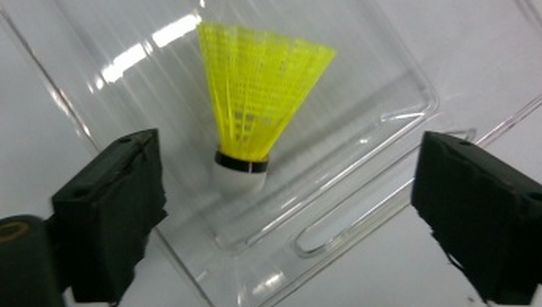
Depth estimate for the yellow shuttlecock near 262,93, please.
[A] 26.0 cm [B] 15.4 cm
B

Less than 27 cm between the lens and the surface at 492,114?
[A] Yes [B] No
A

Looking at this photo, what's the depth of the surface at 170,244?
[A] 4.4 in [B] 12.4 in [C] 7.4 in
C

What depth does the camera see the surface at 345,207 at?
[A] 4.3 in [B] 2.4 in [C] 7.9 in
C

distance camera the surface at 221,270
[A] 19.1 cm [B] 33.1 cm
A

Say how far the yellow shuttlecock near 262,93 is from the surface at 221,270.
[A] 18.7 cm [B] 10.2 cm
B

